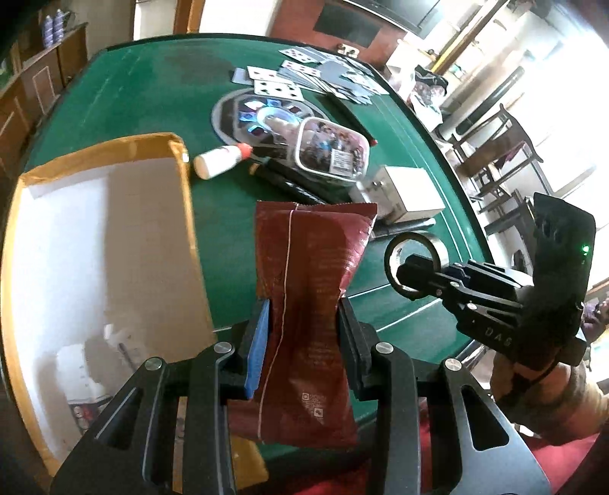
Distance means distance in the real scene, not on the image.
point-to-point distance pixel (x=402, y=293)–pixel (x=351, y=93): 17.3 inches
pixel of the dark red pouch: (x=312, y=289)
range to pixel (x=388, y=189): 10.9 inches
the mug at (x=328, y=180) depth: not visible
